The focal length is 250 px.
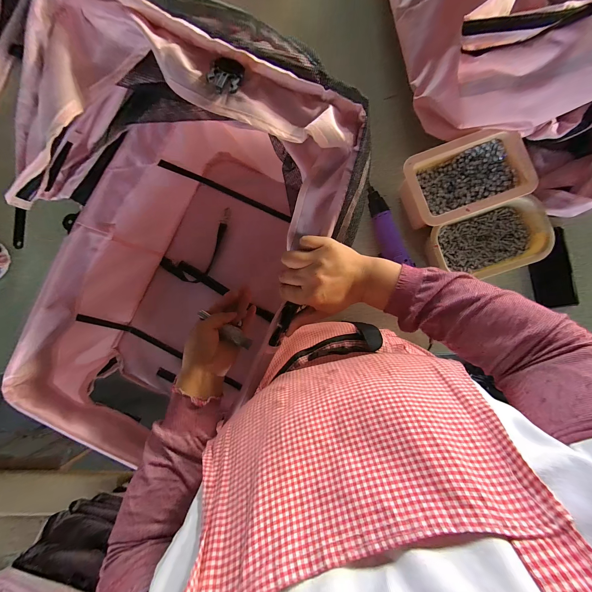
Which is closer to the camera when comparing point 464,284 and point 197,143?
point 464,284

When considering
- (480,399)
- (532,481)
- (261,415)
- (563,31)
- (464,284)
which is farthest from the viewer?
(563,31)

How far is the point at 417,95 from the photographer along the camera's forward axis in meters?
0.506

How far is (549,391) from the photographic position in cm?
21.3

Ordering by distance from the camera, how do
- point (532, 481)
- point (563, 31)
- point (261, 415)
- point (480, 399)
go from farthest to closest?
point (563, 31) > point (261, 415) > point (480, 399) > point (532, 481)

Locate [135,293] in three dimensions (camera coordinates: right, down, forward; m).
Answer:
(-0.351, -0.005, 0.552)

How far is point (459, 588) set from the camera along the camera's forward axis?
123mm

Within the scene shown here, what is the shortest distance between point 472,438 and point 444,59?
0.663m

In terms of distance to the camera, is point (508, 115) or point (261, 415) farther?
point (508, 115)

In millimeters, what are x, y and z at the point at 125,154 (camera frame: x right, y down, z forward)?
(-249, -207, 369)

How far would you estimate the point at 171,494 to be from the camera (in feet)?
0.957

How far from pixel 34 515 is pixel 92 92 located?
137.3cm

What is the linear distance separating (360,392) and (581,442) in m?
0.155

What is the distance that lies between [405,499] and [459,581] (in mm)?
37

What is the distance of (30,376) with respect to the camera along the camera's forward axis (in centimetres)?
38.2

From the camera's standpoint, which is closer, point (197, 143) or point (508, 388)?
point (508, 388)

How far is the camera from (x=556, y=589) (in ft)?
0.384

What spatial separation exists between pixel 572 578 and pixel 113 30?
0.553 m

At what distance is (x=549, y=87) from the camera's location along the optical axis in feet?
1.266

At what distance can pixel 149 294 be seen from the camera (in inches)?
22.28

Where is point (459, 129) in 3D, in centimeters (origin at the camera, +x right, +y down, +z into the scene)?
(30.2, -30.8, 46.9)

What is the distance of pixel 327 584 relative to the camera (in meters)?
0.140

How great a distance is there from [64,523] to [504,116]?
1.169m
